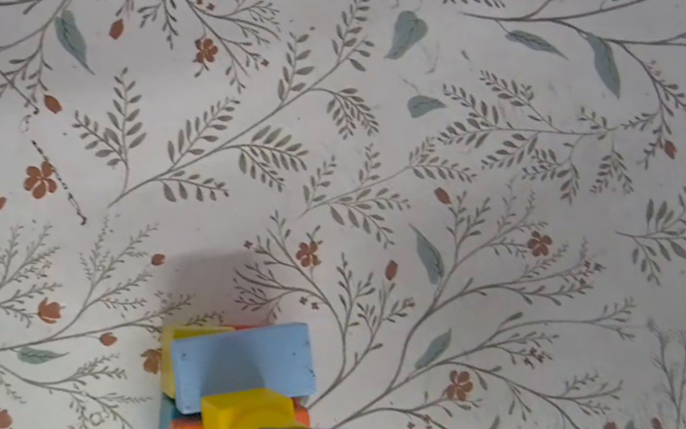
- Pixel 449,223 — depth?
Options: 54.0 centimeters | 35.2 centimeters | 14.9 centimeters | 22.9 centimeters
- 35.2 centimeters
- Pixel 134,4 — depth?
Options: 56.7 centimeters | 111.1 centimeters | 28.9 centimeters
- 28.9 centimeters
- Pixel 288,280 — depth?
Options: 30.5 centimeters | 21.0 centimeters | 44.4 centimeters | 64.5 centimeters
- 30.5 centimeters
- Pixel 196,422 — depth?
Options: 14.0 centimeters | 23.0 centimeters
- 23.0 centimeters
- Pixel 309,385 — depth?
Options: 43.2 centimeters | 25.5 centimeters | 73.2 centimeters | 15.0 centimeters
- 25.5 centimeters
